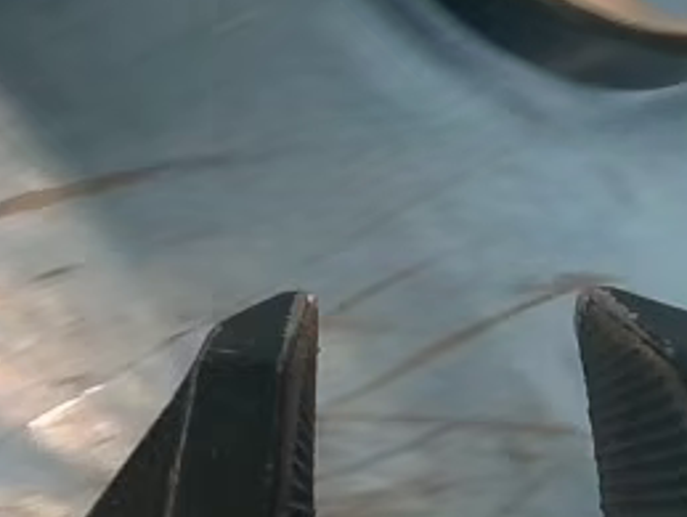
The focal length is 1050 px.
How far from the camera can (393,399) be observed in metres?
0.131

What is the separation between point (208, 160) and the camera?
5.37 inches

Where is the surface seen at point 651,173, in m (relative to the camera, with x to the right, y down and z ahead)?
(0.045, -0.013, 0.154)

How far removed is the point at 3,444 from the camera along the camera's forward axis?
0.118 meters

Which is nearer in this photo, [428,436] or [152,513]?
[152,513]

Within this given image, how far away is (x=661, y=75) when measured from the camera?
14.2 centimetres

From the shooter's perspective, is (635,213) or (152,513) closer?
(152,513)

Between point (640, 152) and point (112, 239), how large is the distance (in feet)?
0.255

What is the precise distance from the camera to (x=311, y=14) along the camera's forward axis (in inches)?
5.79

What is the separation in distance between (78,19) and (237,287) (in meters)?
0.042

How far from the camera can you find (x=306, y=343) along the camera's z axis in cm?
9.0

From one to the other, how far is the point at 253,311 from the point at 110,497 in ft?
0.076

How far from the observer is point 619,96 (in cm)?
15.7

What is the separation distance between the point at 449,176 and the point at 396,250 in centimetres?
1.4

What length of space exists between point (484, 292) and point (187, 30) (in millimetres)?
53

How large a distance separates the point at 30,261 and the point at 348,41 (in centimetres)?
5.4

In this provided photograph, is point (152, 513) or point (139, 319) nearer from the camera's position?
point (152, 513)

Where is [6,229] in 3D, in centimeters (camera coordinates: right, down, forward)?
(-4.1, -0.4, 12.7)

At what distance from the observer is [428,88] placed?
0.486 feet

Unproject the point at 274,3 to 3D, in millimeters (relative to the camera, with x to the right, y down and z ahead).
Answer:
(-10, -36, 146)

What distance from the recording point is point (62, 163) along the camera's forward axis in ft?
0.431
